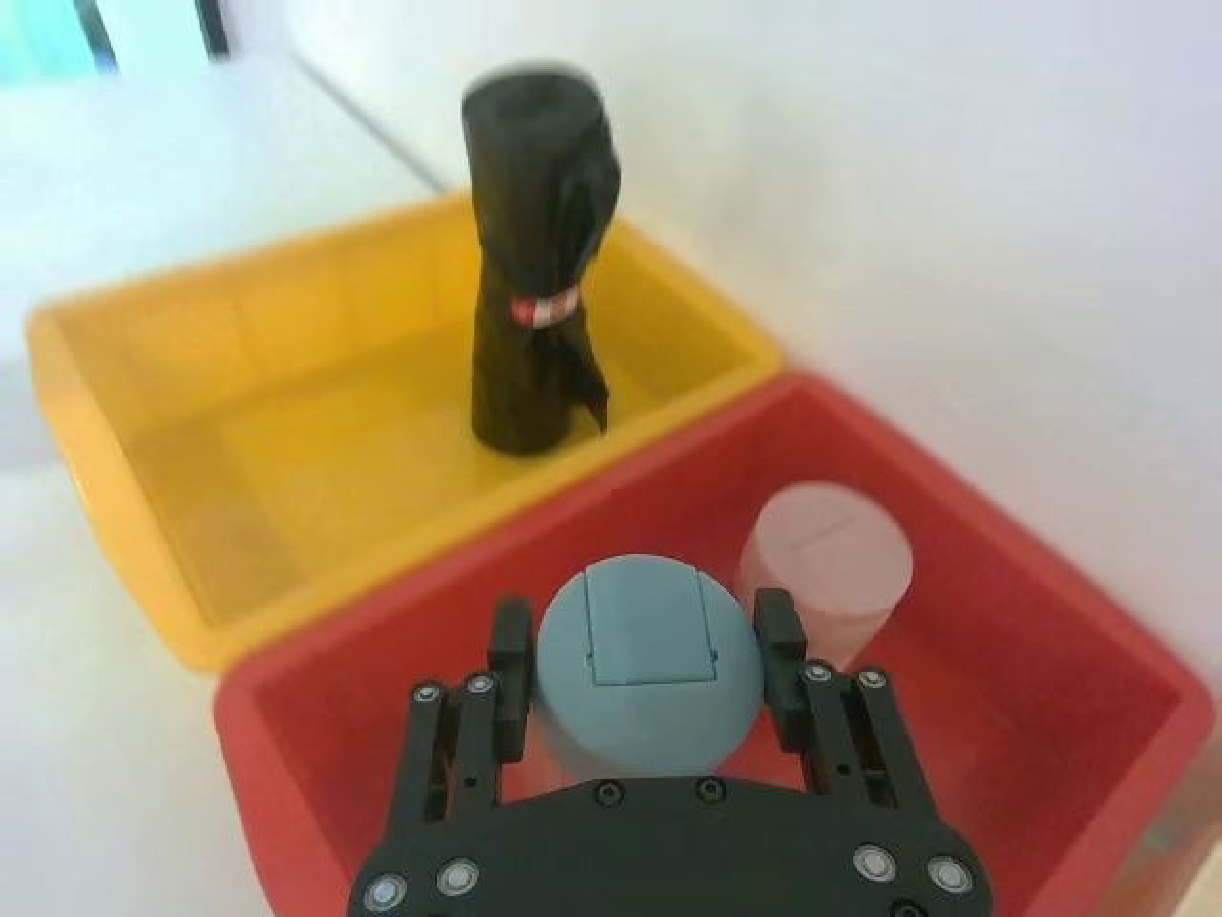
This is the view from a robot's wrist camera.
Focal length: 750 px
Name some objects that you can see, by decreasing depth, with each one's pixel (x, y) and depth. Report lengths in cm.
- yellow plastic bin: [254, 444], 33.5 cm
- red plastic bin: [1049, 728], 26.2 cm
- black plastic bag roll: [545, 170], 23.1 cm

